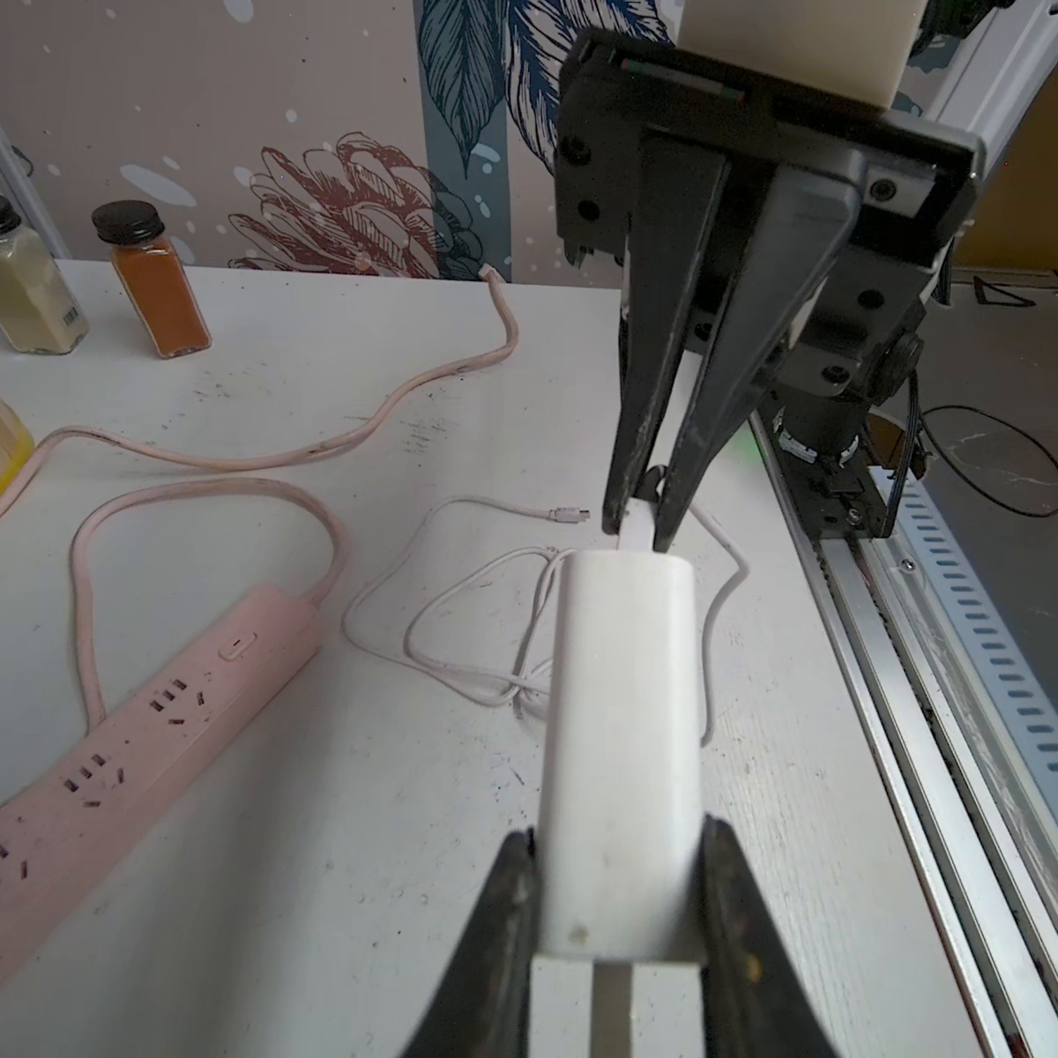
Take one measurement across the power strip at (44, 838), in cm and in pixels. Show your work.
Real size ~ 5.1 cm
Edges: (10, 802), (90, 888)
Apparent size = sqrt((90 - 10)**2 + (888 - 802)**2) = 117 px
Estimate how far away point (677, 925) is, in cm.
8.1
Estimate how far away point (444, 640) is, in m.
0.369
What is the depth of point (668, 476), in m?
0.132
